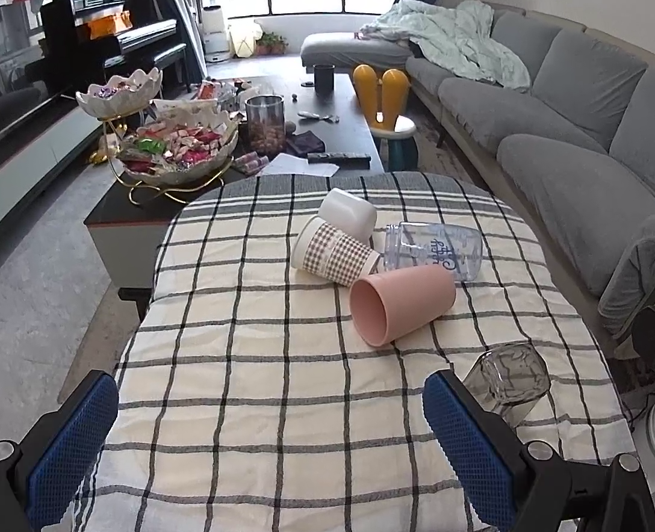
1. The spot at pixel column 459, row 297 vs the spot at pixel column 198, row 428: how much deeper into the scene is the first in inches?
It's 5.5 inches farther away.
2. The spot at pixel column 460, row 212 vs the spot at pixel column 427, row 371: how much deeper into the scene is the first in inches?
It's 8.4 inches farther away.
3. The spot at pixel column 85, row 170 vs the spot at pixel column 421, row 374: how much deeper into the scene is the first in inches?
It's 55.2 inches farther away.
